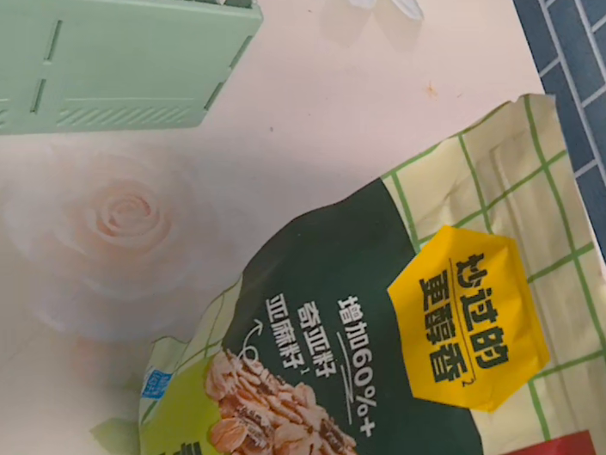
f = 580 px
Now find how far the spot at (22, 3) is from the spot at (49, 205). Give it in centimeters. No need to be exact. 9 cm.
Which one's nearer, the spot at (22, 3) or the spot at (97, 262)? The spot at (22, 3).
Report the depth value at the spot at (80, 419). Give it in centimeters. No need to be exact. 27 cm.
How far from the spot at (150, 110) is the spot at (543, 383), in centimeters? No need to be exact. 26 cm.
distance camera the spot at (543, 383)
Give it in centimeters. No need to be exact. 11 cm.
I'd like the distance from the camera to the spot at (150, 110). Give it in centimeters. No need to be exact. 33 cm.
